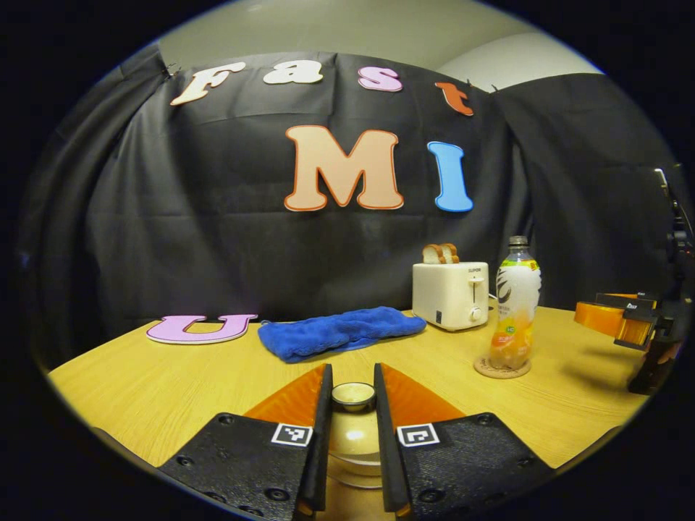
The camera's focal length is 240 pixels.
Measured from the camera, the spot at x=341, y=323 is 0.419 metres away.
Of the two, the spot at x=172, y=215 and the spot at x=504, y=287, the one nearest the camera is the spot at x=504, y=287.
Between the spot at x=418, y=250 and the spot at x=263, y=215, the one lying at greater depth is the spot at x=418, y=250.
